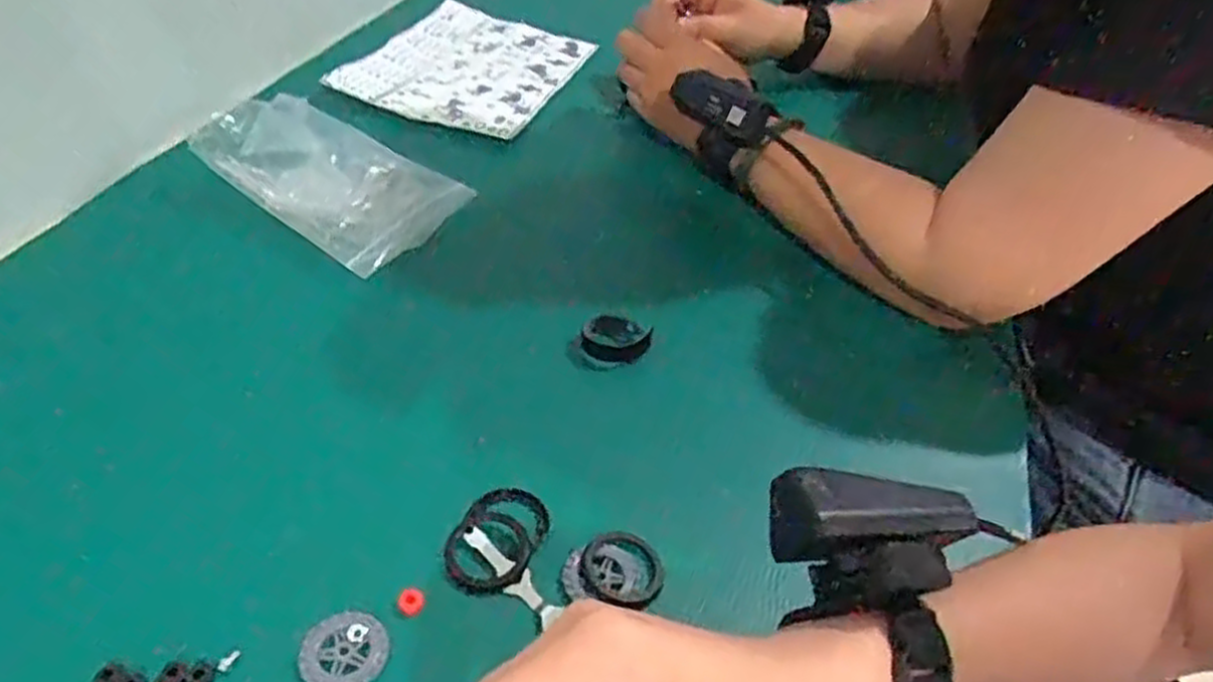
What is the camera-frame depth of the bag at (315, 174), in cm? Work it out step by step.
Edges: (233, 107), (426, 241)
Physical size across the view ≈ 15.6 cm
Apparent size = √((426 - 233)² + (241 - 107)²) = 235 px
Focal length ≈ 790 px
Depth = focal length × physical size / apparent size = 790 × 15.6 / 235 = 52.4 cm
